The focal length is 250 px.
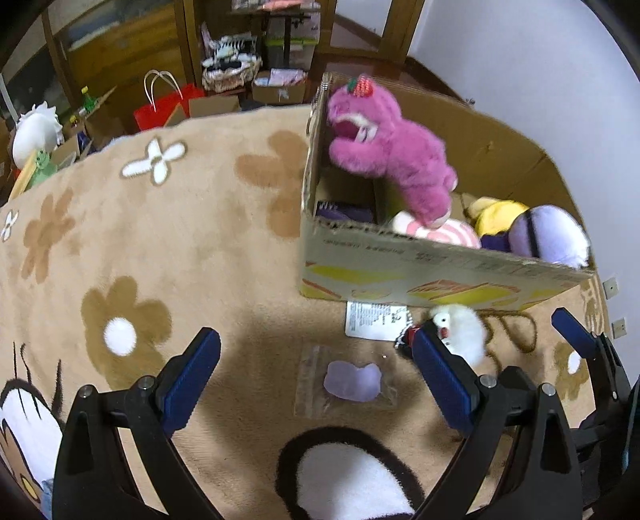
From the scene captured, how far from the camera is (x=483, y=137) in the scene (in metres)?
0.17

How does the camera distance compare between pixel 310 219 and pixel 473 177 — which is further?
pixel 473 177

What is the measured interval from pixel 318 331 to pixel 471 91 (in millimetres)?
1726

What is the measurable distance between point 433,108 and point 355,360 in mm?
215

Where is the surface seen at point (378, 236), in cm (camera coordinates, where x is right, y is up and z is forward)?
(2.4, 1.0, 9.4)

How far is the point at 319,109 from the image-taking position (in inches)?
4.94

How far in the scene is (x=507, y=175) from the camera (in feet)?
0.66

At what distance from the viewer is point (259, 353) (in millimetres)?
172

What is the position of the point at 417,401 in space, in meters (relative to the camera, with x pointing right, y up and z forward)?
(0.081, -0.113, 0.164)

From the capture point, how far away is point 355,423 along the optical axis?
0.16 metres

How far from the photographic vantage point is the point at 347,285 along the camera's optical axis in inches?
6.10

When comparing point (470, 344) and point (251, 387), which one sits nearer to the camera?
point (470, 344)

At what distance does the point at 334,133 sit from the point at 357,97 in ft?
0.11

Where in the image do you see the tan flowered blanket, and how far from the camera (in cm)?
(168, 240), 20.2 cm

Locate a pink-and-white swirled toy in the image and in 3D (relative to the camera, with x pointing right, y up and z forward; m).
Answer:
(440, 232), at (0.089, 0.021, 0.161)

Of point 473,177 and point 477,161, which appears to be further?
point 473,177

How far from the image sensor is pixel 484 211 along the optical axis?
0.655 ft

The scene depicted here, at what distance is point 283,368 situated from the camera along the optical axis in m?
0.17

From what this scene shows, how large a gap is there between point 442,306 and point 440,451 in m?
0.13
